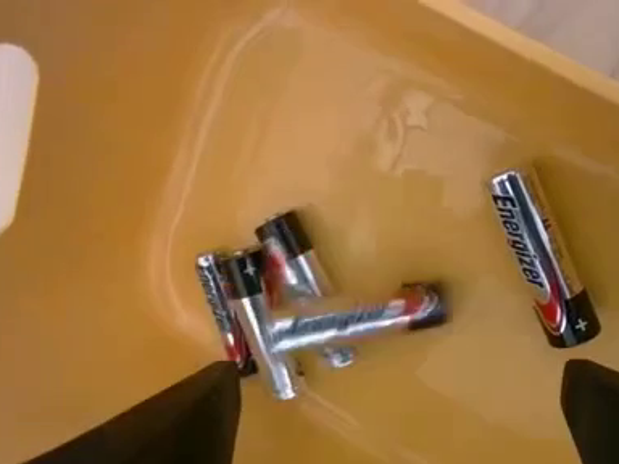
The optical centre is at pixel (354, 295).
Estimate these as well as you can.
Give the battery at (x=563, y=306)'s coordinates in the camera frame, in inches, with axes x right, y down, z forward.
Answer: 2.2, 0.1, 5.5
